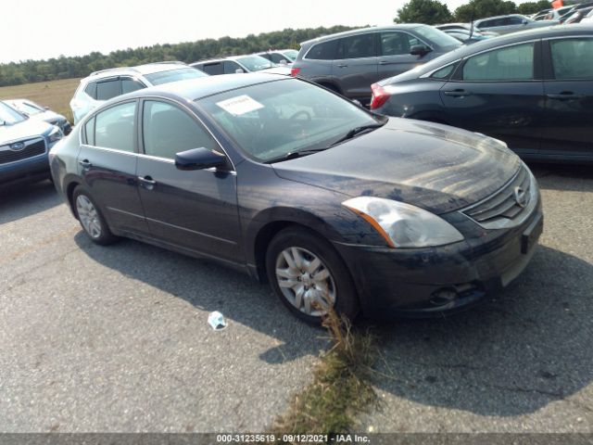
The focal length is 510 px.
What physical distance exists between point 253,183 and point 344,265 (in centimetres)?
87

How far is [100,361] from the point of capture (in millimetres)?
3318

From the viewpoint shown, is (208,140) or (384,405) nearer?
(384,405)

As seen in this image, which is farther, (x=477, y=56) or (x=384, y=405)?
(x=477, y=56)

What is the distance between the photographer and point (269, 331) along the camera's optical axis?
3.35 m

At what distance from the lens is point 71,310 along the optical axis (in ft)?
13.3

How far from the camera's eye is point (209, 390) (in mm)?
2877

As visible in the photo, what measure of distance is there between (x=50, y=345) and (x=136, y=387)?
102 centimetres

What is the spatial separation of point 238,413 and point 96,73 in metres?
9.87

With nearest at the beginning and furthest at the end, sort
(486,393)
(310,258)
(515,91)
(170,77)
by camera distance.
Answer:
(486,393), (310,258), (515,91), (170,77)

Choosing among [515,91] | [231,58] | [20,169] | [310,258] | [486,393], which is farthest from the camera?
[231,58]

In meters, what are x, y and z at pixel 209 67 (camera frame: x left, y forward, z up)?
(2.67, 15.55, 4.78)

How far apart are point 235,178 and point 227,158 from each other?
7.0 inches

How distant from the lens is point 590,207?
14.7 ft

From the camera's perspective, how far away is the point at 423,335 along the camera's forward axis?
10.1 feet

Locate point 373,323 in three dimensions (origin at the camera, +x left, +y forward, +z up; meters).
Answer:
(-0.49, 3.22, -0.64)

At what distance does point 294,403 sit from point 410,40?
8.34m

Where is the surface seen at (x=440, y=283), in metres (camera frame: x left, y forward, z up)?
(-0.78, 2.72, -0.33)

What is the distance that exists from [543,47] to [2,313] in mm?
5658

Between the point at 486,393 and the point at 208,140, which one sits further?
the point at 208,140

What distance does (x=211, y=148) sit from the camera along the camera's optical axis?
11.9 ft

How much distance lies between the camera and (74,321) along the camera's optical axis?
153 inches

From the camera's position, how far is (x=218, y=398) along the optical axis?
2807 mm
